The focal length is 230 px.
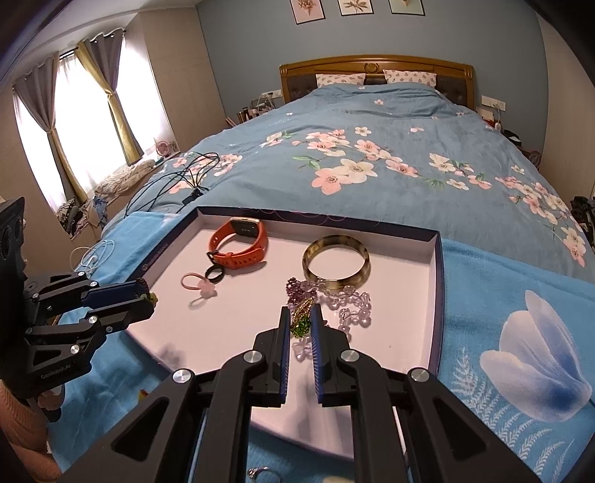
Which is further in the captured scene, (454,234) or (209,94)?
(209,94)

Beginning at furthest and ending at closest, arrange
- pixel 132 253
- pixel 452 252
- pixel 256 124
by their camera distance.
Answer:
1. pixel 256 124
2. pixel 132 253
3. pixel 452 252

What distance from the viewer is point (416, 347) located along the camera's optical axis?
14.0 centimetres

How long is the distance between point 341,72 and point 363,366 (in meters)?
2.183

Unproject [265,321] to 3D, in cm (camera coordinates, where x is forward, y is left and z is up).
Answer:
(18.2, 2.7, -5.2)

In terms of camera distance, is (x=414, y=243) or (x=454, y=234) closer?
(x=414, y=243)

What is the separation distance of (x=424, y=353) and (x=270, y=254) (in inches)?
6.78

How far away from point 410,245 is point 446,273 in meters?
0.043

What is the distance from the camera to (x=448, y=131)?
2.376 feet

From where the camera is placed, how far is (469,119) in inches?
34.65

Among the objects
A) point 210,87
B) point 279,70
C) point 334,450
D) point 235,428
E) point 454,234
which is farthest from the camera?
point 210,87

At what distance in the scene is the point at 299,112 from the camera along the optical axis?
1.220 m

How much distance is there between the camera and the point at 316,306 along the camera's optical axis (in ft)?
0.389

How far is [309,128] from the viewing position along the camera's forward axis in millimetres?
710

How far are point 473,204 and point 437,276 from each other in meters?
0.343

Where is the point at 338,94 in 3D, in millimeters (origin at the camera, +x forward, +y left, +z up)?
(1386, -302, 1234)

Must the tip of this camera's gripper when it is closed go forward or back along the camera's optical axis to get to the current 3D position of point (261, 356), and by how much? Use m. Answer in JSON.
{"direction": "back", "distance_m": 0.052}

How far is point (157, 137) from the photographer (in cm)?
196.5

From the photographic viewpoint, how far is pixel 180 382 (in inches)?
2.44

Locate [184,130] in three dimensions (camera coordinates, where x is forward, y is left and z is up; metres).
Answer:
(1.979, 1.237, 1.374)

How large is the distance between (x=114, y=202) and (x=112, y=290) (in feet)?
6.912

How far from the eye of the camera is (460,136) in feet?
2.243

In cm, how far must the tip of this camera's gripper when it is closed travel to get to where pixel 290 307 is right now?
4.9

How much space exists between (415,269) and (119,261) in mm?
417

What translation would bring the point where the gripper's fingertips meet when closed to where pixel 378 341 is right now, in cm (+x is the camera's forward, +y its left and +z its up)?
(2.2, -5.7, -2.5)

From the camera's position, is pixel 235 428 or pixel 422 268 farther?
pixel 422 268

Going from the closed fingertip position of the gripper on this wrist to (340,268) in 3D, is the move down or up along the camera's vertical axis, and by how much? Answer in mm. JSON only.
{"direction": "up", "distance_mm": 26}
